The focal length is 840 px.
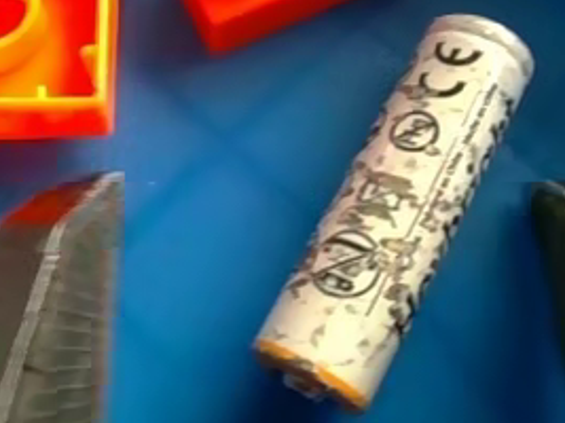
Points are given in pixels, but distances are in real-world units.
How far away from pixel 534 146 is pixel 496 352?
0.028 metres

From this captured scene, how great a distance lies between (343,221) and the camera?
0.314 feet

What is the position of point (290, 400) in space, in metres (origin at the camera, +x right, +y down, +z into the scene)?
(0.001, 0.022, 0.099)

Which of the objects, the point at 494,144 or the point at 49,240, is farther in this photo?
the point at 494,144

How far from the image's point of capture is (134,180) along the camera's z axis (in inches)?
4.27

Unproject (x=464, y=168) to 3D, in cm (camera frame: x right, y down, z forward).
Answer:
(2.1, -0.5, 9.9)

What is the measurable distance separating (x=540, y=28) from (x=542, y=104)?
12mm

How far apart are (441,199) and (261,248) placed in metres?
0.023

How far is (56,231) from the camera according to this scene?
0.260 feet

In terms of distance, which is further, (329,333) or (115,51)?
(115,51)

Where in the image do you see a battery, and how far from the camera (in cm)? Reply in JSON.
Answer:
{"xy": [394, 208], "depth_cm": 9.5}

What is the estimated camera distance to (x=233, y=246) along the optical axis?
10.6 cm

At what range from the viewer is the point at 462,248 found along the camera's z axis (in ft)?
0.355

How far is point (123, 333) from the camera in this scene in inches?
3.97

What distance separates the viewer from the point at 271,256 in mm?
106

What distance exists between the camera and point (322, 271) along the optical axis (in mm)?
93

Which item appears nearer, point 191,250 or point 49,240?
point 49,240

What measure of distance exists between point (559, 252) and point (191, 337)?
4.3cm
